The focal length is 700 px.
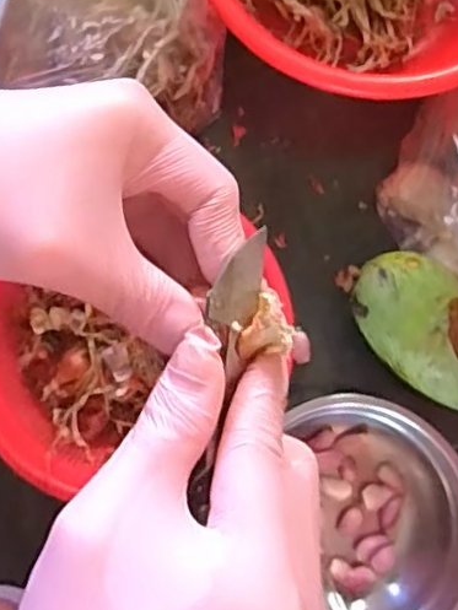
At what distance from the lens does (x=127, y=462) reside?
215 mm

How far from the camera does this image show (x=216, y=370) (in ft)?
0.74

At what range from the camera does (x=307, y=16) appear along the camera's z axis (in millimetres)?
666

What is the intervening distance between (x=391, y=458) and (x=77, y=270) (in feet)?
1.86

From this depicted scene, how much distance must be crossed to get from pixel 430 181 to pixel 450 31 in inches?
6.85

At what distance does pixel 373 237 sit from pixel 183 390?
21.17 inches

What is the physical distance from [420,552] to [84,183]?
0.58 metres

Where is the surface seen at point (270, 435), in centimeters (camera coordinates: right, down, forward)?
(1.2, 3.8, 23.0)

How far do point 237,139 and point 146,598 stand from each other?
0.56m

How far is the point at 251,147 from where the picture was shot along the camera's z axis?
0.71 m

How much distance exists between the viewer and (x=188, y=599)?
20.0 centimetres

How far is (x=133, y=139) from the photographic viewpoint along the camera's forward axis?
22.8 cm

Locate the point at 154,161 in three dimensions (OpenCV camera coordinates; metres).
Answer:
(-0.025, -0.049, 0.230)

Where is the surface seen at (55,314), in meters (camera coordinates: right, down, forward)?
(-0.157, 0.006, 0.632)

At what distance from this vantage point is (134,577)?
201mm

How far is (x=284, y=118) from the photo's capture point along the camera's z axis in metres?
0.76

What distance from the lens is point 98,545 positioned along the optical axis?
20.4cm

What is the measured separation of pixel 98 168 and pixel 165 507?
10.3cm
